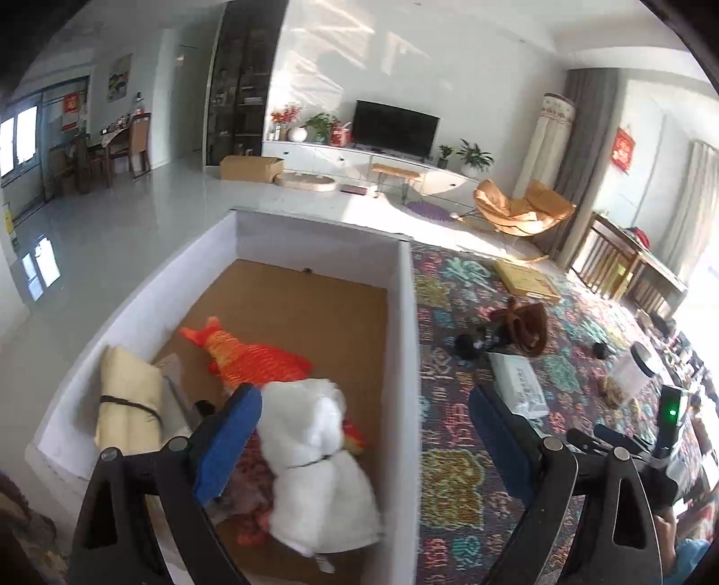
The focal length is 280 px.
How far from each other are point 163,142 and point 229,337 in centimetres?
434.3

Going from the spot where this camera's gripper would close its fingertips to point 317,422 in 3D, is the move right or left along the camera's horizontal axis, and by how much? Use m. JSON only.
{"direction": "left", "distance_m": 0.030}

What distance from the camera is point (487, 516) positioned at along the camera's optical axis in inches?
8.06

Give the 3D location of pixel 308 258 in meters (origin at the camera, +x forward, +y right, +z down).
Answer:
(0.446, -0.092, -0.083)

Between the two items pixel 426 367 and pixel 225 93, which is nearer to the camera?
pixel 426 367

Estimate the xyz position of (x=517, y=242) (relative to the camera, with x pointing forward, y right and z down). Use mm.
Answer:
(2361, 1503, -651)

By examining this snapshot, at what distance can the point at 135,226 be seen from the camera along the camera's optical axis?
159.3cm

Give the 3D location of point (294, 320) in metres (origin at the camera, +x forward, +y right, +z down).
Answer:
(0.368, -0.094, 0.016)

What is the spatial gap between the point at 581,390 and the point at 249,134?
335.4 cm

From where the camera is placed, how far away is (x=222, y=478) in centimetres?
6.5

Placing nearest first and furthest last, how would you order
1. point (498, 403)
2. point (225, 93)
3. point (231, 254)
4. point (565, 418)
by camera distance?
point (498, 403), point (565, 418), point (231, 254), point (225, 93)

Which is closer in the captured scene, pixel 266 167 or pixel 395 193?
pixel 266 167

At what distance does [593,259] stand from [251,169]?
346.9cm

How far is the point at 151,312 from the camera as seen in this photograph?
0.809 feet

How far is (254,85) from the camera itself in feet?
6.79

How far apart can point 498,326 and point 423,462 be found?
0.781 feet

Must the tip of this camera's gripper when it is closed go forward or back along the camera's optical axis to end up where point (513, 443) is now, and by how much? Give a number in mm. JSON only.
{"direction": "back", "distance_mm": 61}

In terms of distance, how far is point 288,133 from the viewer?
8.159 ft

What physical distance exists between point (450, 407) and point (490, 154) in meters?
3.09

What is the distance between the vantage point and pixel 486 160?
8.166ft

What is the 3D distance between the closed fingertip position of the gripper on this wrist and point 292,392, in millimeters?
78

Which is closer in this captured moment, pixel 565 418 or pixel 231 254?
pixel 565 418

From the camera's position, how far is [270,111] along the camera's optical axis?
228.5 cm

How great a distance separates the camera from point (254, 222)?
0.42m

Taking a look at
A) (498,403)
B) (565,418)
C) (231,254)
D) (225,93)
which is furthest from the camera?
(225,93)

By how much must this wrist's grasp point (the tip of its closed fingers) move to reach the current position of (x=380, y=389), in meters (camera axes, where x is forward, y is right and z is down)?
(0.181, 0.020, 0.058)

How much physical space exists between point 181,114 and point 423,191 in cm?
370.8
